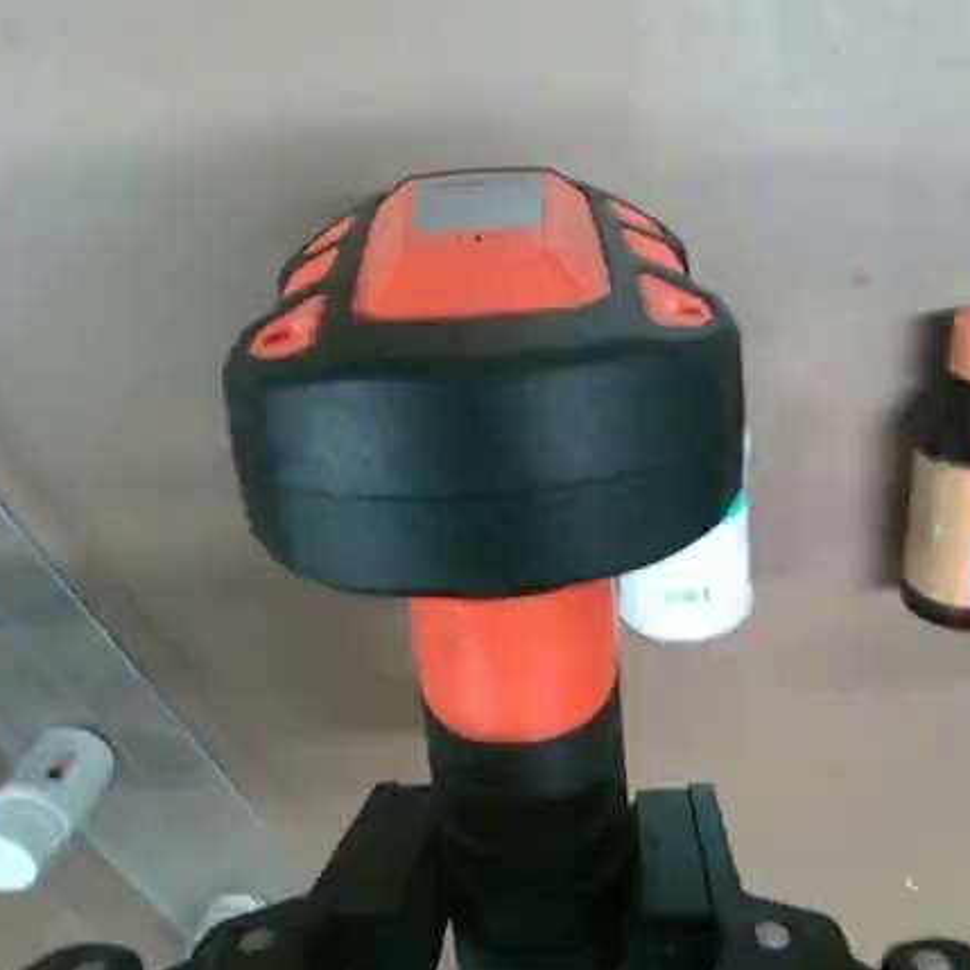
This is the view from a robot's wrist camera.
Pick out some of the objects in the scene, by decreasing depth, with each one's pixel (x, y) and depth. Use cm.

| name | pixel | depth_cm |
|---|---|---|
| white bottle | [222, 907] | 38.9 |
| white bottle | [704, 591] | 27.5 |

